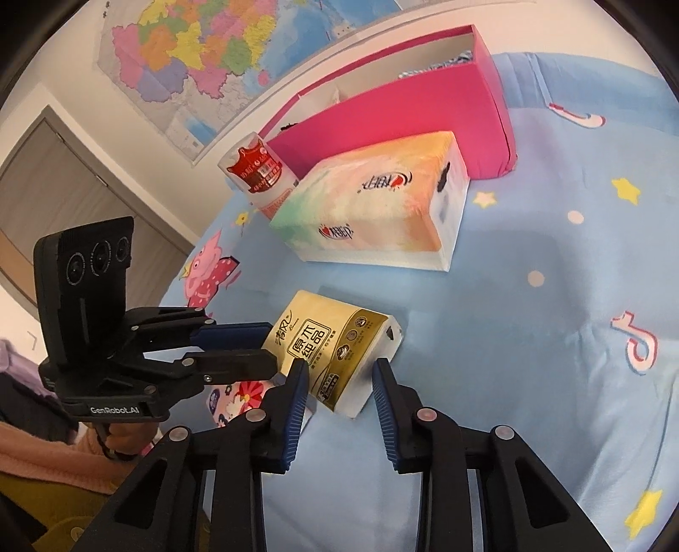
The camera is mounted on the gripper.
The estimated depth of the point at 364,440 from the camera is 119 mm.
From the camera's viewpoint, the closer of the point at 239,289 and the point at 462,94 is the point at 462,94.
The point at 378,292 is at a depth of 165 mm.
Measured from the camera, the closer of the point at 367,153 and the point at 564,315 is the point at 564,315.
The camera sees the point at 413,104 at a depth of 130 mm.
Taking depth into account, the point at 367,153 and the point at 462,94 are 78 mm apart.
